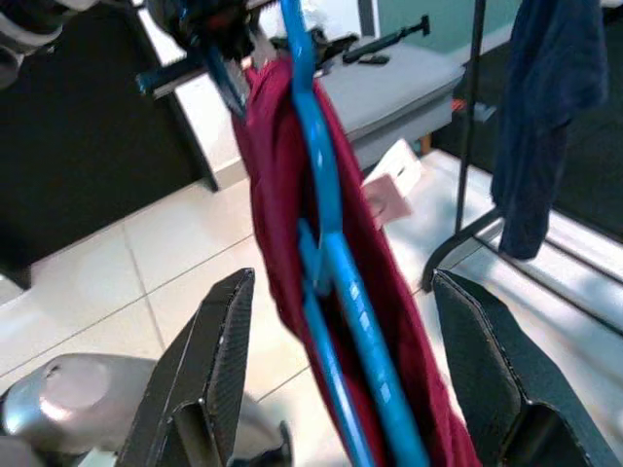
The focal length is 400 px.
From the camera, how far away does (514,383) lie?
6.9 cm

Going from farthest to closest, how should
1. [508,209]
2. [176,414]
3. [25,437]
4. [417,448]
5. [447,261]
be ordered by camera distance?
[447,261], [508,209], [25,437], [417,448], [176,414]

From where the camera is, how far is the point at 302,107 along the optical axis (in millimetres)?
129

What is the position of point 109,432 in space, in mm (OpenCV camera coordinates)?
(-171, 179, 336)

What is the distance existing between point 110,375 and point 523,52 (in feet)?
2.228

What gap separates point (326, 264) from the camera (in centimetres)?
13.4

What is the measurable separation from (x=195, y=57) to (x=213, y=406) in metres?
0.189

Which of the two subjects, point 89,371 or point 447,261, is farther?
point 447,261

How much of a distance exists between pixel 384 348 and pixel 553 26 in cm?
59.7

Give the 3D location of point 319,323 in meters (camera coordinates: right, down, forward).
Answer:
(0.004, 0.036, 0.145)

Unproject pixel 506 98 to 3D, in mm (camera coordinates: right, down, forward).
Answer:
(330, -210, 645)

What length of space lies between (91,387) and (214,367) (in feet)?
1.100

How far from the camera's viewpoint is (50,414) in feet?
1.030

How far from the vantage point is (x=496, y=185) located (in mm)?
744

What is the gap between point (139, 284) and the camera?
122.9 cm

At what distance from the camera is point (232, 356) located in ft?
0.267

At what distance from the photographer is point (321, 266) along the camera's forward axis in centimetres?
13.7

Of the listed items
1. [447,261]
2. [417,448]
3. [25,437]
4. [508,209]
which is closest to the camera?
[417,448]

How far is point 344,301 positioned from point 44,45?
1.056 feet

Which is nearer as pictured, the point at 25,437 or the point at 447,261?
the point at 25,437

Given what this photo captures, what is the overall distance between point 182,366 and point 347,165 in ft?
0.274

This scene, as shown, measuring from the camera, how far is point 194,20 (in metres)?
0.192

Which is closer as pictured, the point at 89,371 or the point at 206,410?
the point at 206,410
